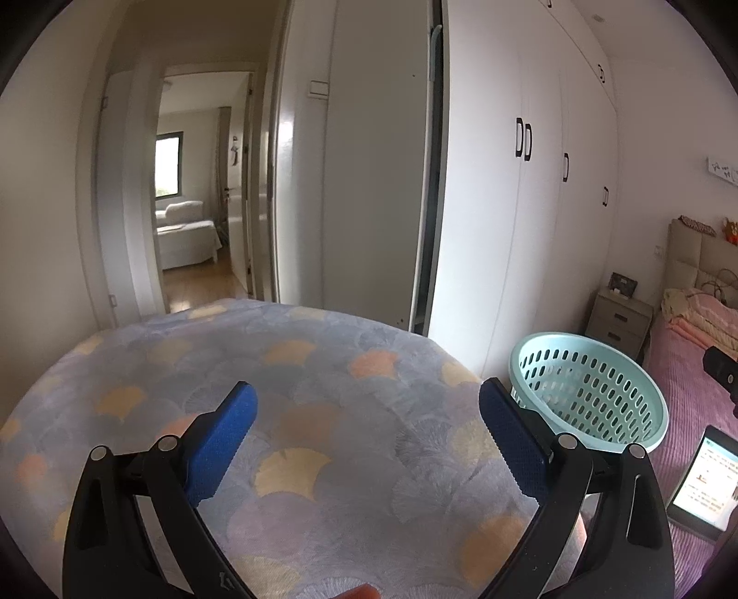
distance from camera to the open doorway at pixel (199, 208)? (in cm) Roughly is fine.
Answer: 356 centimeters
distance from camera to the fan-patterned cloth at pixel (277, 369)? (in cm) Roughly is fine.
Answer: 27 centimeters
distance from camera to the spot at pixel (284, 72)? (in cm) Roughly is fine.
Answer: 72 centimeters
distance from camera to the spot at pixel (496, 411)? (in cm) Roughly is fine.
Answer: 9 centimeters
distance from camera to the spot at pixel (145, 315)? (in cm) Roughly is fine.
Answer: 173 centimeters
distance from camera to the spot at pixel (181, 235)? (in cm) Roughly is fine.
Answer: 287 centimeters
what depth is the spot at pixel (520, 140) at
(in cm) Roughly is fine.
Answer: 63 centimeters
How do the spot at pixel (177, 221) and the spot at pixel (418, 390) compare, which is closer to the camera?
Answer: the spot at pixel (418, 390)
